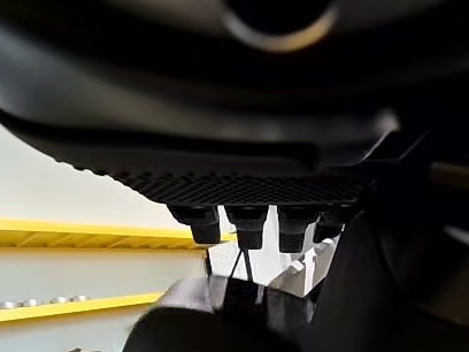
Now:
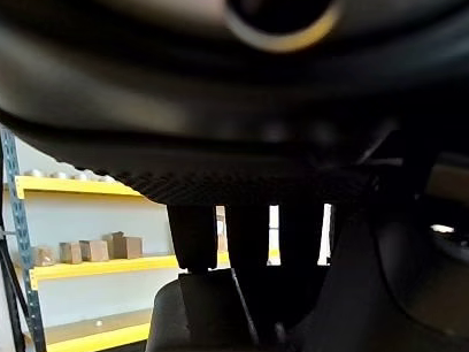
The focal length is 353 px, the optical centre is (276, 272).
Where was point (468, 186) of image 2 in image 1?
on the gripper
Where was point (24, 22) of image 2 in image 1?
on the gripper
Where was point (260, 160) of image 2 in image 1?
on the gripper
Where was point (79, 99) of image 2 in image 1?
on the gripper
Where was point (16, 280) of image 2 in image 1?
out of view
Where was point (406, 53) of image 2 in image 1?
on the gripper
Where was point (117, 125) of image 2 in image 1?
on the gripper
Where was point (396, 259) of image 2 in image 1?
on the gripper
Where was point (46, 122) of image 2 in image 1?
on the gripper
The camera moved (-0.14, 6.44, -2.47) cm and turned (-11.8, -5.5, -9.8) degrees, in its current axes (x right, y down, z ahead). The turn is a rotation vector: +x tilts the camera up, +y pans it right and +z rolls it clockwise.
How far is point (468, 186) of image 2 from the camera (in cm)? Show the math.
Same point in image 1: it moves with the camera, so can't triangulate
Estimated depth ≈ 5.8 cm
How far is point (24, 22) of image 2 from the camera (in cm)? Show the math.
Same point in image 1: it moves with the camera, so can't triangulate
Estimated depth ≈ 4.7 cm
